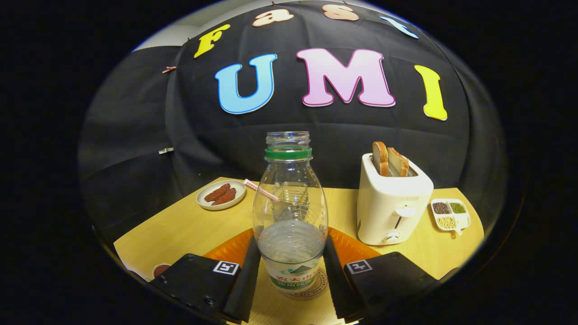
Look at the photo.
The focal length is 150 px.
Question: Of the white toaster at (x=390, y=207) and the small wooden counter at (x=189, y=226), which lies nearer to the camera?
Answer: white toaster

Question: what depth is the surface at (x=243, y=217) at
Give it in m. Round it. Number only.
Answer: 0.39

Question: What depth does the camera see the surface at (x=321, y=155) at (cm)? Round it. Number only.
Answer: 54

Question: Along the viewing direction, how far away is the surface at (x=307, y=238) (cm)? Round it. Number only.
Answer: 9

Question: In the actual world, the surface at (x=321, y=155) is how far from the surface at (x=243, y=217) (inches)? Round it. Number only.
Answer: 14

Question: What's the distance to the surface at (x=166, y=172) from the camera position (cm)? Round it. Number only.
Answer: 74

